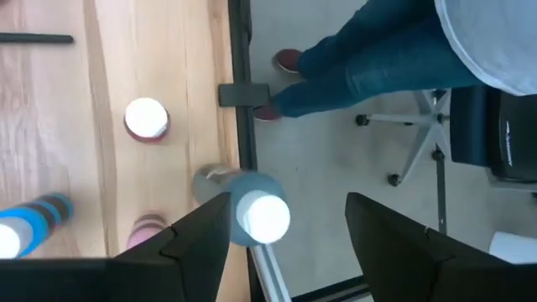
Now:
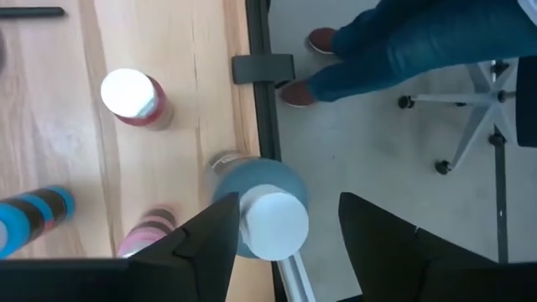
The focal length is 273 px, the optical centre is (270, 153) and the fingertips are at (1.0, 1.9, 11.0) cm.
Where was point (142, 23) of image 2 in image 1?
[142, 52]
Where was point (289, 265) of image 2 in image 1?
[263, 257]
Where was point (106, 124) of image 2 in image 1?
[105, 138]
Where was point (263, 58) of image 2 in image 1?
[245, 86]
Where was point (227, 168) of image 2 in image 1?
[225, 178]
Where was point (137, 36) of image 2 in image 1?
[137, 63]
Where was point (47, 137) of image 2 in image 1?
[50, 149]
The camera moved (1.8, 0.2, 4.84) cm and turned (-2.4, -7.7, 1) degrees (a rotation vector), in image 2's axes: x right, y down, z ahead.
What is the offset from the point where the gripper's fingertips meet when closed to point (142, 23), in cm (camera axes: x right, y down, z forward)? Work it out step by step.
Same point in image 1: (142, 52)
Lens distortion: small
Without the rotation = (142, 52) rotated by (2.4, 7.7, -1) degrees = (181, 46)
Disparity in x = 181 − 142 = 39 px
Pixels from centre = 181 − 270 = -89 px
Depth = (focal length × move right − pixels from centre × move ahead) / disparity = (273 × 1.8 − (-89) × 4.84) / 39 = (491.4 − (-430.76)) / 39 = 922.16 / 39 = 23.6 cm
Right of the camera ≈ -11.2 cm
Down from the camera ≈ -11.4 cm
Offset = (right, down, depth) − fingertips = (-11.2, -11.4, 23.6) − (1.0, 1.9, 11.0) = (-12.2, -13.3, 12.6) cm
Between the fingers? no
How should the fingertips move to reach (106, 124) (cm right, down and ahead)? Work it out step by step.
Same point in image 1: (105, 138)
Lens distortion: small
Without the rotation = (105, 138) rotated by (2.4, 7.7, -1) degrees = (151, 130)
Disparity in x = 151 − 106 = 45 px
Pixels from centre = 151 − 270 = -119 px
Depth = (focal length × move right − pixels from centre × move ahead) / disparity = (273 × 1.8 − (-119) × 4.84) / 45 = (491.4 − (-575.96)) / 45 = 1067.36 / 45 = 23.7 cm
Right of the camera ≈ -14.4 cm
Down from the camera ≈ -2.6 cm
Offset = (right, down, depth) − fingertips = (-14.4, -2.6, 23.7) − (1.0, 1.9, 11.0) = (-15.4, -4.5, 12.7) cm
Between the fingers? no
